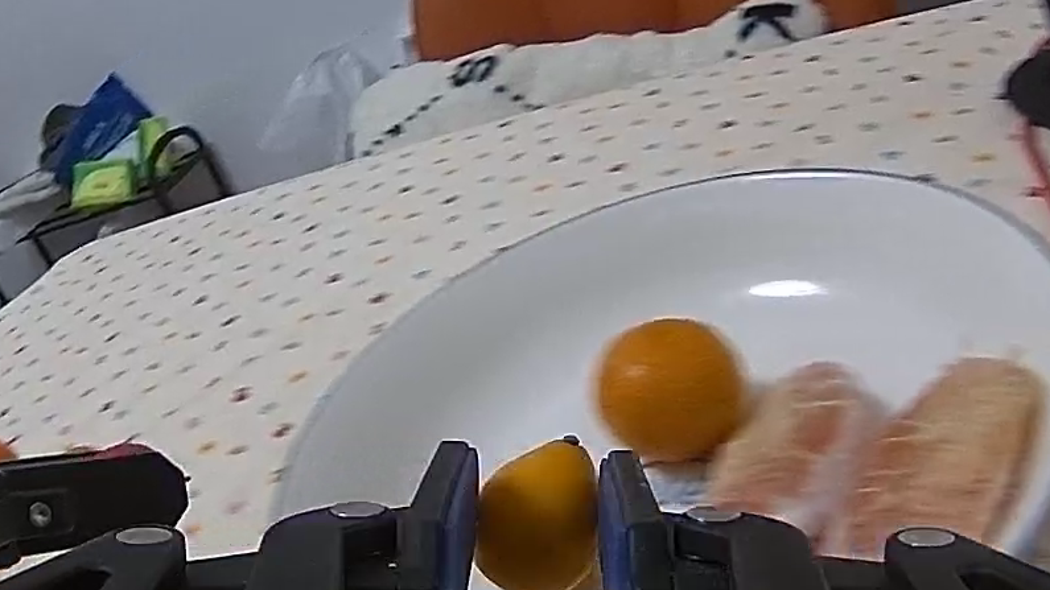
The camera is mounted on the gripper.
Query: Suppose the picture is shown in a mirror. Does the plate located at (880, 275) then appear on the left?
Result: Yes
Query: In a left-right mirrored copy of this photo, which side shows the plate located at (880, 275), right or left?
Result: Left
